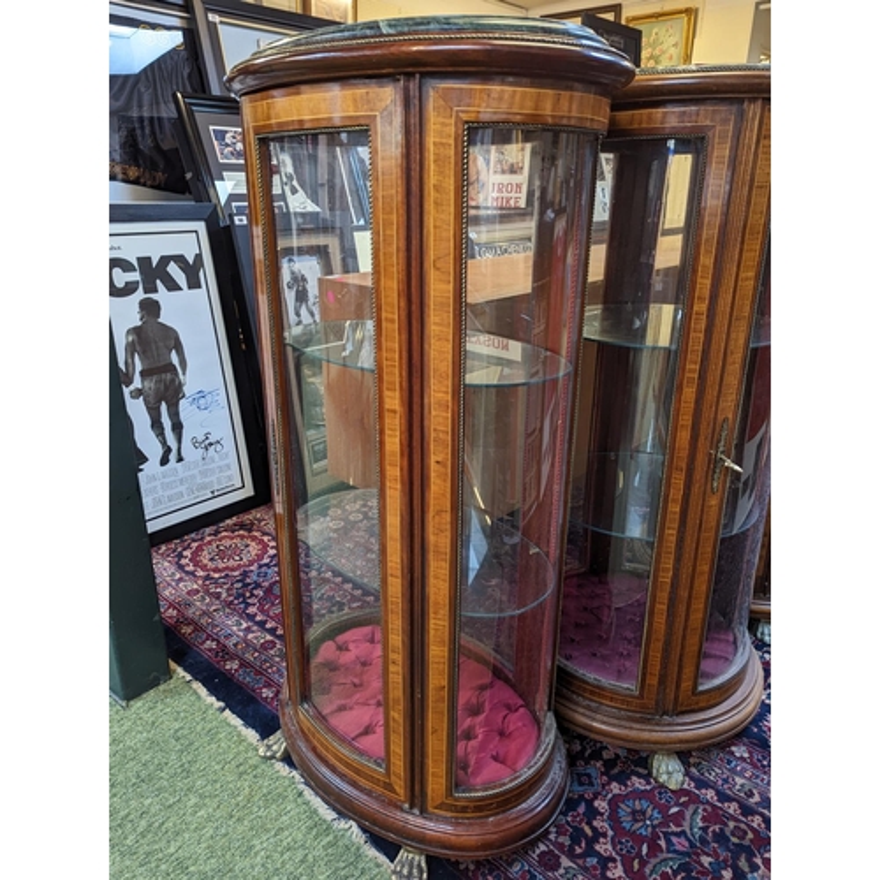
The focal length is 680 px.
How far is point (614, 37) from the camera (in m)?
2.631
